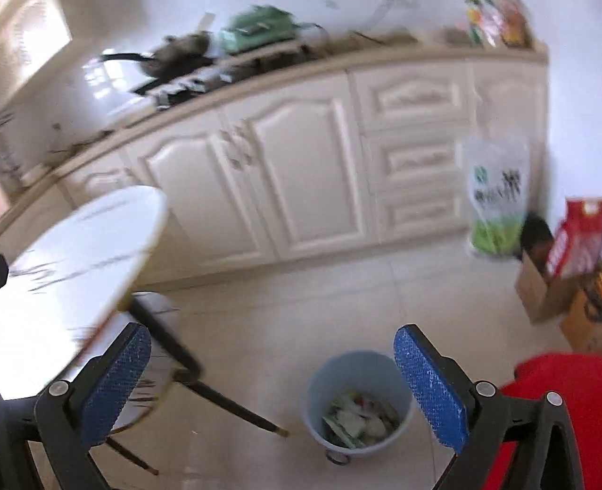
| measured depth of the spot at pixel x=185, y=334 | 108 centimetres |
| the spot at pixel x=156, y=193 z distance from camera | 45 centimetres |
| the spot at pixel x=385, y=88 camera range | 73 centimetres |
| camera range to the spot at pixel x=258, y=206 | 100 centimetres |
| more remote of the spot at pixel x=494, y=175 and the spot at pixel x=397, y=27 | The spot at pixel x=397, y=27 |
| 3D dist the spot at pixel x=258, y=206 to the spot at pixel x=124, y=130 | 55 centimetres |
